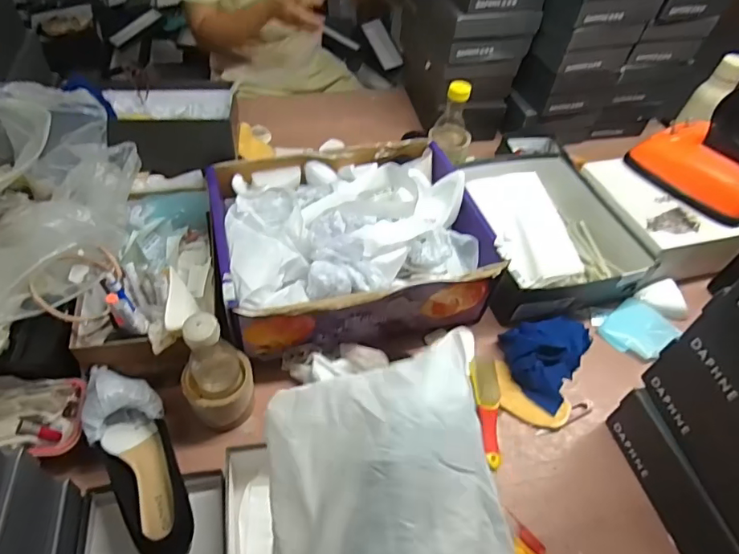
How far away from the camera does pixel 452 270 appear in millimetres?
774

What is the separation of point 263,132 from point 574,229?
0.674 meters

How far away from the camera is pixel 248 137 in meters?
1.050

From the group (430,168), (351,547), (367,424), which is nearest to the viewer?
(351,547)

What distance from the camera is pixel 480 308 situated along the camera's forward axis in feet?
2.594

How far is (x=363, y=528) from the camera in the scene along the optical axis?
0.348 m

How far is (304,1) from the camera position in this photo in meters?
1.052

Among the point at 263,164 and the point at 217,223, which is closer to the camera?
the point at 217,223

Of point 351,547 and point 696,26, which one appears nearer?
point 351,547

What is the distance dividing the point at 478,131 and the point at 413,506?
0.962 m

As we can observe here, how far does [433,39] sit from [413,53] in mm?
137

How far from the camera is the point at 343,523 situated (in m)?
0.356

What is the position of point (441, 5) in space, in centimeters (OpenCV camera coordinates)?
(13.8, -52.8, 97.7)

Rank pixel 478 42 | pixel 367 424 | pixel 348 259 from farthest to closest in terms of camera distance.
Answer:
pixel 478 42
pixel 348 259
pixel 367 424

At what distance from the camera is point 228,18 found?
1145mm

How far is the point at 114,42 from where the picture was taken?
95.27 inches

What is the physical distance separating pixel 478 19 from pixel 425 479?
0.875 metres

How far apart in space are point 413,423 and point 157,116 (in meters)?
0.746

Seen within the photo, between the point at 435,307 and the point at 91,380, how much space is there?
1.590ft

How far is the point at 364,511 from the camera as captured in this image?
1.162 ft

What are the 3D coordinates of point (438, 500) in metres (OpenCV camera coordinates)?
(0.048, 0.157, 0.351)

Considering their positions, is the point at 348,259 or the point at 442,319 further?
the point at 442,319

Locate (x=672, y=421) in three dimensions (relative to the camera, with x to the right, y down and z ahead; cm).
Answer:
(36.8, 17.6, 63.4)
